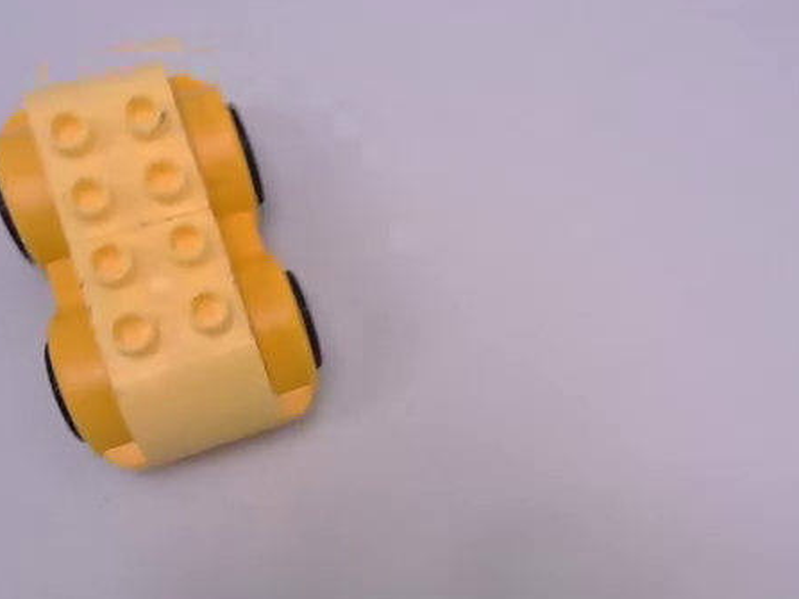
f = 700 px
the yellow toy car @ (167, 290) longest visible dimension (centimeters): 9
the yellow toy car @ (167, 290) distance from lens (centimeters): 15
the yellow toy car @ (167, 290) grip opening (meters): 0.05
